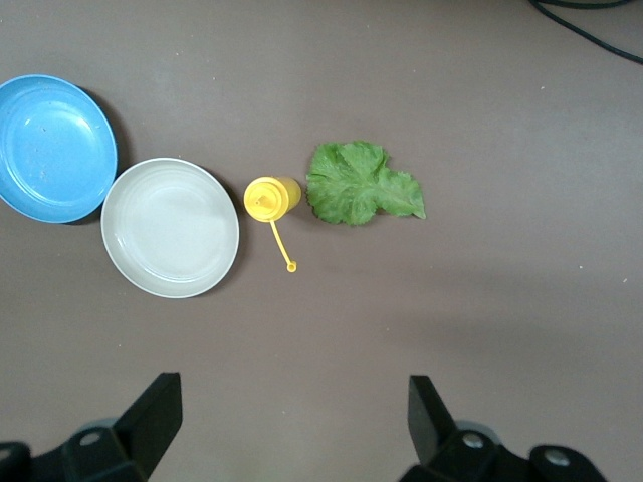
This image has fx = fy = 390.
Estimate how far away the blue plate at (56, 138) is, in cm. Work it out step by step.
Actual size ~ 19.6 cm
Edges: (58, 78), (58, 222)
Size in the image = 222 - 78 = 144 px
Depth = focal length * actual size / size in the image = 390 * 19.6 / 144 = 53.1 cm
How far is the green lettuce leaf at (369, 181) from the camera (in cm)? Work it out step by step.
Actual size ~ 14.1 cm
Edges: (308, 186), (413, 178)
Size in the image = sqrt((413 - 308)**2 + (186 - 178)**2) = 105 px
Depth = focal length * actual size / size in the image = 390 * 14.1 / 105 = 52.4 cm
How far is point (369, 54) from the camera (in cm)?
50.0
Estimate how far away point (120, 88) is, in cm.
53.1
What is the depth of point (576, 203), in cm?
51.5
